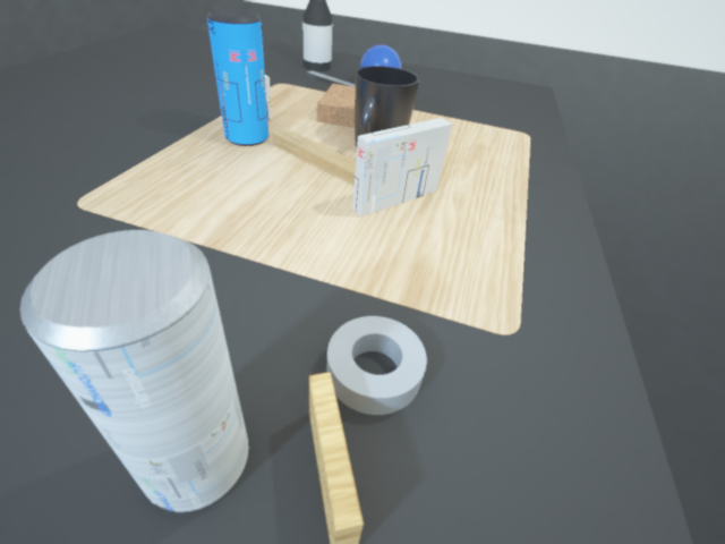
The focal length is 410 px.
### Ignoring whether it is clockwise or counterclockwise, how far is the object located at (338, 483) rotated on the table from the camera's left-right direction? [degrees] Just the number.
76

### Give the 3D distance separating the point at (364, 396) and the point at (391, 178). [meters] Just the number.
0.226

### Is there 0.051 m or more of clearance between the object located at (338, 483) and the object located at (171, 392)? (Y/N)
N

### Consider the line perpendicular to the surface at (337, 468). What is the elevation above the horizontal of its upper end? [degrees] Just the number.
90

